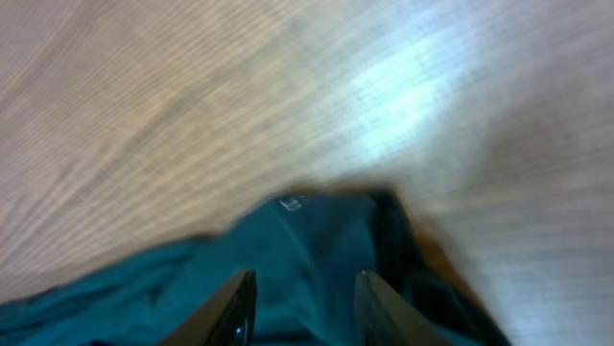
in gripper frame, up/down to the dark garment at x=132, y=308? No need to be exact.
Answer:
down 15 cm
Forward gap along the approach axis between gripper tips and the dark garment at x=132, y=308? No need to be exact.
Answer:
~12 cm
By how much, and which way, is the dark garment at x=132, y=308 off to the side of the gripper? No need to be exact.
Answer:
left 15 cm
